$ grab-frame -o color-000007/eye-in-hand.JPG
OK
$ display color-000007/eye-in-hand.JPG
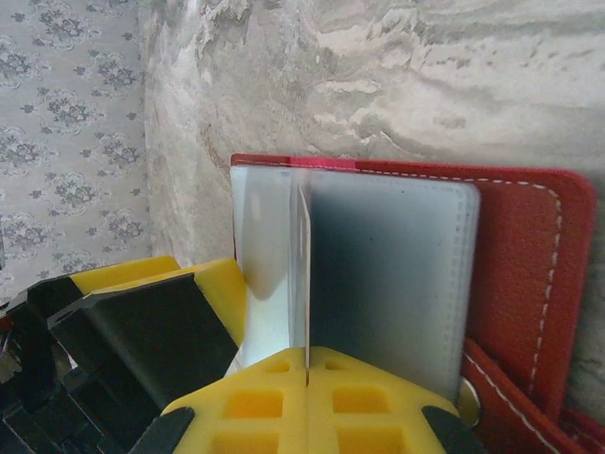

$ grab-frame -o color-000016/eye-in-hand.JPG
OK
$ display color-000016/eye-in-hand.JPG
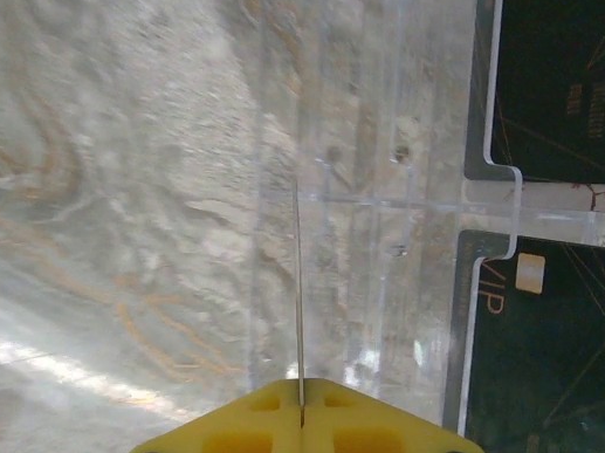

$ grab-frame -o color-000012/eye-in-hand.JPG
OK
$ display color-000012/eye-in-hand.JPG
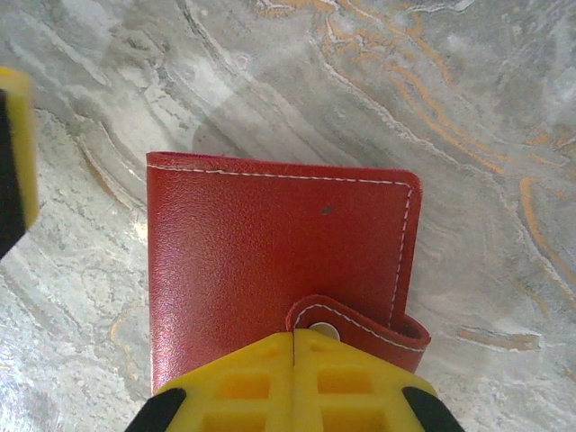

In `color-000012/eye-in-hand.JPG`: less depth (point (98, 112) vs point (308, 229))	point (308, 229)
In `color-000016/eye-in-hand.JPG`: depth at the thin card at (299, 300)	22.6 cm
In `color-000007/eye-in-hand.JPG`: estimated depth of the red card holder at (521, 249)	6.4 cm
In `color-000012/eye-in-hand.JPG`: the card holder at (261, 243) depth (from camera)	9.2 cm
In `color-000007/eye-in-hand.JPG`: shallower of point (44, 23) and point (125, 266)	point (125, 266)
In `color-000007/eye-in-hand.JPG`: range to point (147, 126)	49.6 cm
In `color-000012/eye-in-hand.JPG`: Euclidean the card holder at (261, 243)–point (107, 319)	7.4 cm
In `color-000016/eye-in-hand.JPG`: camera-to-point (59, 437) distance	22.8 cm
